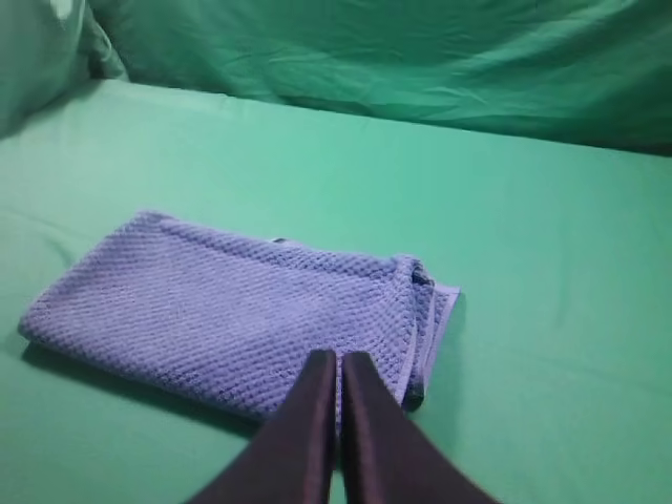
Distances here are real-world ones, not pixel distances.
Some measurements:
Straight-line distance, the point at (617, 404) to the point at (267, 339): 30 centimeters.
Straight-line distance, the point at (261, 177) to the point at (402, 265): 30 centimeters.
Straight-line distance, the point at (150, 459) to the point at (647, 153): 68 centimeters.
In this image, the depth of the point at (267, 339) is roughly 47 centimeters.
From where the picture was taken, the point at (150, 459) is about 44 centimeters away.
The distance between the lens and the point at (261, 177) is 72 centimeters.
